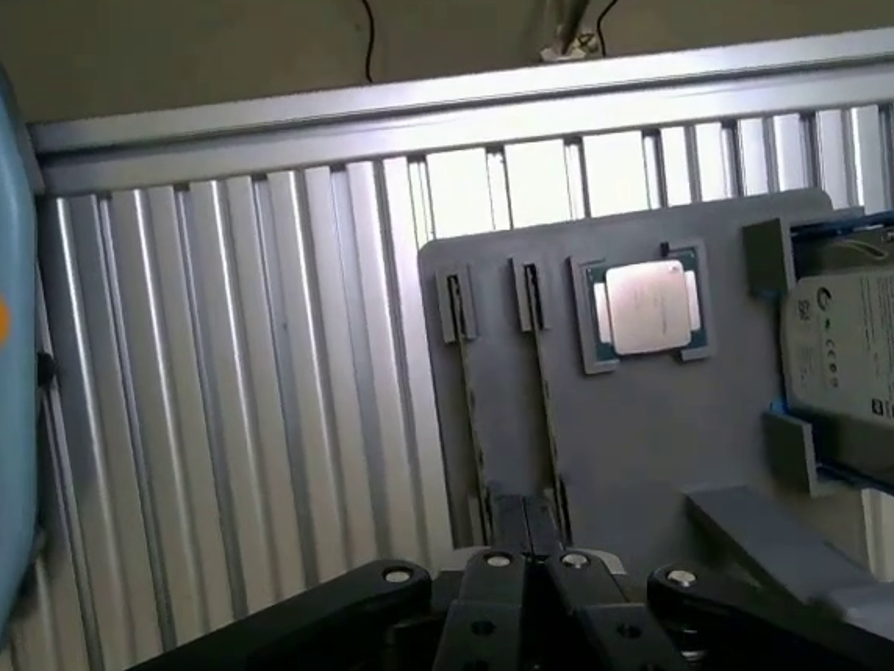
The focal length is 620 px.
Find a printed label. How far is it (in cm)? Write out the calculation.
Location: (876, 341)
Edge pixels: (876, 269), (876, 421)
Size in pixels = 421 − 269 = 152 px
True size ≈ 5.9 cm
Depth = focal length × true size / size in pixels = 620 × 5.9 / 152 = 24.1 cm
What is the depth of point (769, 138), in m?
0.313
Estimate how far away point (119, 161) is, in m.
0.310
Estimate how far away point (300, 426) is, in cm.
31.9
